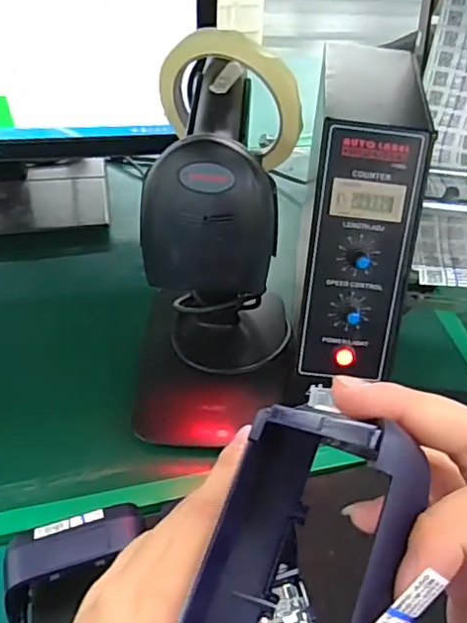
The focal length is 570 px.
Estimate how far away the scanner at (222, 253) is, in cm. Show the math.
Edge pixels: (222, 59), (208, 448)
Actual size ≈ 27.0 cm
Size in pixels = √((222 − 208)² + (448 − 59)²) = 389 px
Distance = focal length × actual size / size in pixels = 570 × 27.0 / 389 = 39.6 cm
